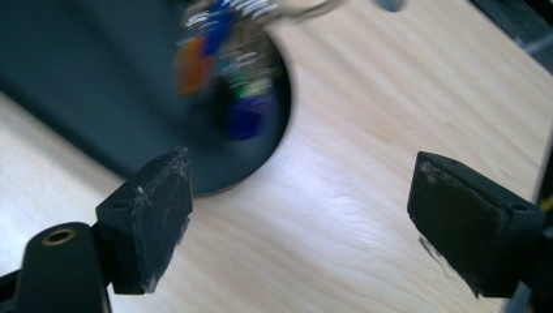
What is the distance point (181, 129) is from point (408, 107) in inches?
8.27

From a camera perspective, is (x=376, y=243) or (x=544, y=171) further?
(x=544, y=171)

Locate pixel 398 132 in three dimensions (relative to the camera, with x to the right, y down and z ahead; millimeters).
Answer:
(113, -22, 262)

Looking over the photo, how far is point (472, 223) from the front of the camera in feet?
0.226

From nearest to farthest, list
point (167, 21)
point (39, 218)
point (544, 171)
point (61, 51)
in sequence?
point (39, 218) → point (61, 51) → point (167, 21) → point (544, 171)

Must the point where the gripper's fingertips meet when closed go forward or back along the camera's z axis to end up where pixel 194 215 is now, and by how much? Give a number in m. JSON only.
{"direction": "forward", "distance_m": 0.081}

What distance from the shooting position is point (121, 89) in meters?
0.204

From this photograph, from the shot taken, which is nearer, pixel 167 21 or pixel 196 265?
pixel 196 265

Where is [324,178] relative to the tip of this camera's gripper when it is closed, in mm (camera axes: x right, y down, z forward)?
(30, 11, 116)

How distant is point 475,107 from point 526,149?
0.237 ft

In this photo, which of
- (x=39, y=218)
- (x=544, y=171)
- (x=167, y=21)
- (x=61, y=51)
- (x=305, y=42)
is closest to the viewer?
(x=39, y=218)

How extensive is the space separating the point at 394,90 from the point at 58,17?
285 millimetres

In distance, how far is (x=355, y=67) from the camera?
0.881 feet

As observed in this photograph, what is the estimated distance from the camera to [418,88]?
284 millimetres

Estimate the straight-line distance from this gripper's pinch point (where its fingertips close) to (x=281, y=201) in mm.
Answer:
104

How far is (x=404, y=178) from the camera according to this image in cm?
25.0

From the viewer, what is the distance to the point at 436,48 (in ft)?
1.007

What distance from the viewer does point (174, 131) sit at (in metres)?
0.206

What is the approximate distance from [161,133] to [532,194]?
35.8cm

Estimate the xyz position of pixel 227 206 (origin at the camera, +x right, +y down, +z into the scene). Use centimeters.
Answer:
(-3.4, 3.6, 20.1)

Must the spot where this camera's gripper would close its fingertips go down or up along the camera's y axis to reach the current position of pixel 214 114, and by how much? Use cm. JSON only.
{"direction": "up", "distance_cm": 3.9}

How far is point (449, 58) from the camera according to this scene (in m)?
0.309

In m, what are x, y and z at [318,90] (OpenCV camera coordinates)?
(0.038, -0.058, 0.250)

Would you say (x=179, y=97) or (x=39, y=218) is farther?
(x=179, y=97)

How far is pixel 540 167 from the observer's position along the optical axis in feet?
0.987

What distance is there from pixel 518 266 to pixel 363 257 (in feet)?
0.541

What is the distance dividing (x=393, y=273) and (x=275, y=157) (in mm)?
130
